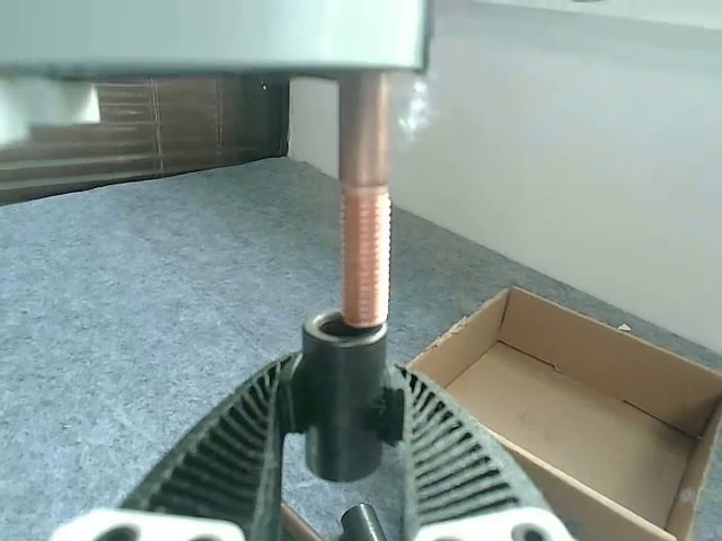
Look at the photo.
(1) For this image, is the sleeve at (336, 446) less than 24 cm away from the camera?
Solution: yes
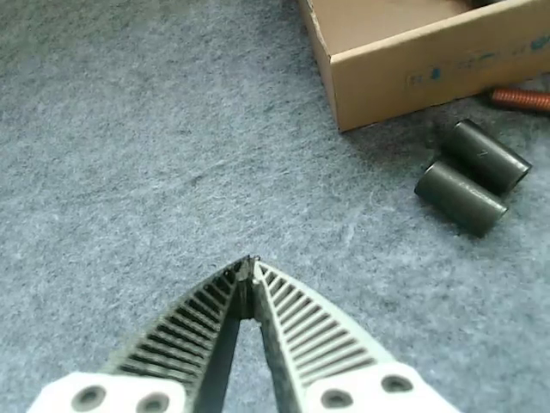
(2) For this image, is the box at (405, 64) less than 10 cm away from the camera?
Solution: no
